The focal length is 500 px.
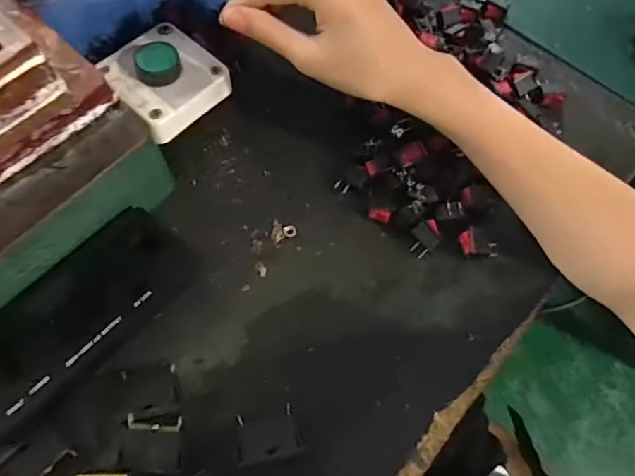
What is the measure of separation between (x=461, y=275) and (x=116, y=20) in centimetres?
31.0

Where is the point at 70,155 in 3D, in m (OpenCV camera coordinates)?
(-0.144, -0.048, 0.288)

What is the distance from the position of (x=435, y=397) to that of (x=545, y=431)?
0.782m

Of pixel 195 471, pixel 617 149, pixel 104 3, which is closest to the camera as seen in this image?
pixel 195 471

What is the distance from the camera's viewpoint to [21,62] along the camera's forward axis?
0.256 meters

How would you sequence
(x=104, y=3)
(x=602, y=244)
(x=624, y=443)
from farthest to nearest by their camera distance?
(x=624, y=443)
(x=104, y=3)
(x=602, y=244)

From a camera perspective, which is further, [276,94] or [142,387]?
[276,94]

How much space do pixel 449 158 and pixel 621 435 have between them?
2.807 ft

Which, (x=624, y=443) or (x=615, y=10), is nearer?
(x=615, y=10)

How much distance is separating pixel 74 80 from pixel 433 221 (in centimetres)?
23.9

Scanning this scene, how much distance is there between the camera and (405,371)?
12.37 inches

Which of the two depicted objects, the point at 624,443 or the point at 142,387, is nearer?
the point at 142,387

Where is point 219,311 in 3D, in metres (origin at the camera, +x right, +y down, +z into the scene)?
(-0.063, 0.046, 0.324)

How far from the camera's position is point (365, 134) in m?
0.360

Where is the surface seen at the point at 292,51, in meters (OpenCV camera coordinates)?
(-0.015, -0.111, 0.288)

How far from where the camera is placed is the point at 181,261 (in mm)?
329

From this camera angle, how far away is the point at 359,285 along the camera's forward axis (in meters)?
0.333

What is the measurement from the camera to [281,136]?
37.2cm

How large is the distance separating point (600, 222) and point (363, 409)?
18.7cm

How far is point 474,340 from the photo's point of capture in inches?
12.57

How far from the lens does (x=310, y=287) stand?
0.332 meters

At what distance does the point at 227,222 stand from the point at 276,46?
4.89 inches

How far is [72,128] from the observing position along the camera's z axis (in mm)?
291
